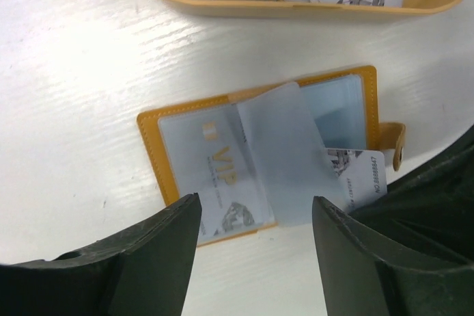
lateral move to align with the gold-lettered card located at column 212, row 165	0.03 m left
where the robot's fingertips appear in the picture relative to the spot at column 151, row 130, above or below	below
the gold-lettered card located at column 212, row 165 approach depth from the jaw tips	0.05 m
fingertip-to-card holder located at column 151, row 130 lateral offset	0.07 m left
